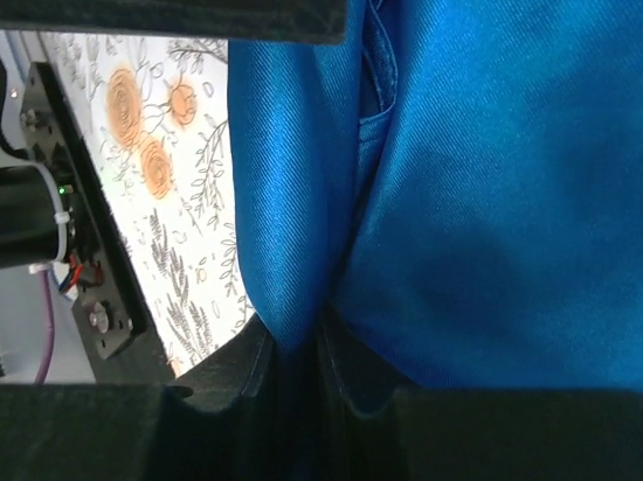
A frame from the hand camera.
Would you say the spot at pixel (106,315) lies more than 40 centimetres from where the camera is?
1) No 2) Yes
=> 1
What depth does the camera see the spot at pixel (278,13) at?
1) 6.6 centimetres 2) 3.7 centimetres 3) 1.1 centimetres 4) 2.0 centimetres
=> 1
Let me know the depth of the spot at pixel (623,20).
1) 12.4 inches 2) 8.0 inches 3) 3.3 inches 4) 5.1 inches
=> 3
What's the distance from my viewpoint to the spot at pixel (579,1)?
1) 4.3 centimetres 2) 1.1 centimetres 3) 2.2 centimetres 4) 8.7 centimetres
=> 4
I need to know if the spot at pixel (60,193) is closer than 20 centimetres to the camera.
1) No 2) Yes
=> 1
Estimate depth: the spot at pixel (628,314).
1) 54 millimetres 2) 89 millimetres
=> 2
